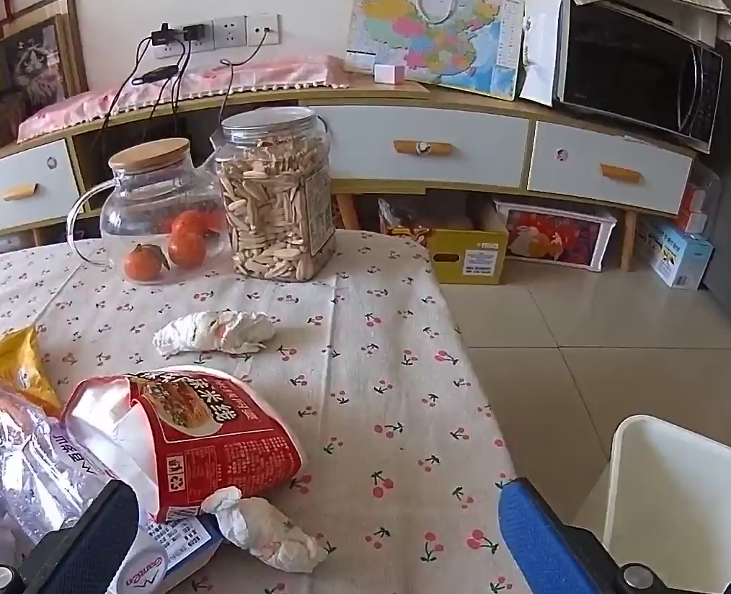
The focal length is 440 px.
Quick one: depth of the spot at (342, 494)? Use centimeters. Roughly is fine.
23

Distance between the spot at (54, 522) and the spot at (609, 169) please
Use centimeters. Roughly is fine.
112

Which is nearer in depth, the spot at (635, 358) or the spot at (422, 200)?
spot at (635, 358)

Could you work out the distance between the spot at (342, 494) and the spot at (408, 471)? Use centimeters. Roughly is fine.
4

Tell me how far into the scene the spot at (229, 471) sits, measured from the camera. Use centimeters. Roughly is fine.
20

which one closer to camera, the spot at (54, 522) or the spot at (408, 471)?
spot at (54, 522)

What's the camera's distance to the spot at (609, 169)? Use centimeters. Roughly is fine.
91

